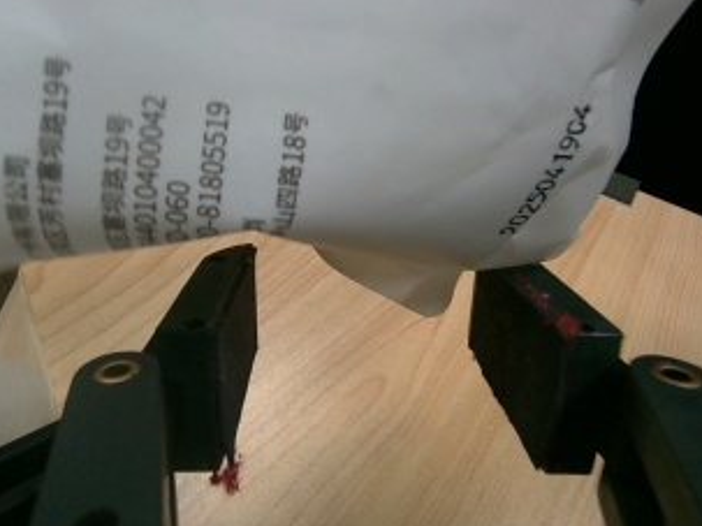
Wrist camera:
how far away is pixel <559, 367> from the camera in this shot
Roughly 73 millimetres
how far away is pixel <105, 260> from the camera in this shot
Roughly 203 millimetres
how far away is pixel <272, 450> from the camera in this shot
Roughly 153 millimetres
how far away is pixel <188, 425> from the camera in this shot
Roughly 72 millimetres
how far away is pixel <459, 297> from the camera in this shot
Roughly 232 millimetres
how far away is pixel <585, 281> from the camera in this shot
Roughly 263 millimetres
